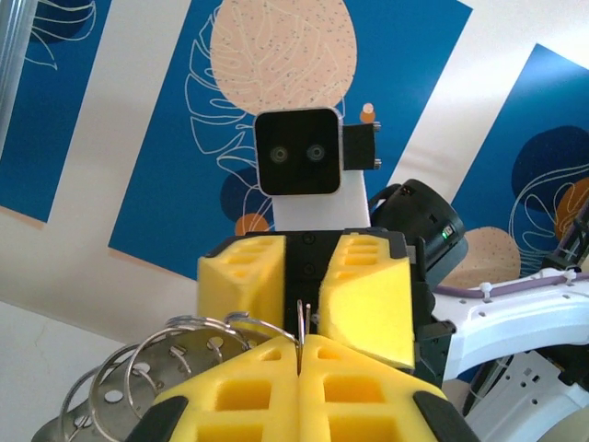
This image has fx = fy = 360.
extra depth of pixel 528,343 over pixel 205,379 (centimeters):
24.5
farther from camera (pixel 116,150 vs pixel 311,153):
pixel 116,150
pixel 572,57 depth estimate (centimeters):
60.3
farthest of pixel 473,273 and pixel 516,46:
pixel 473,273
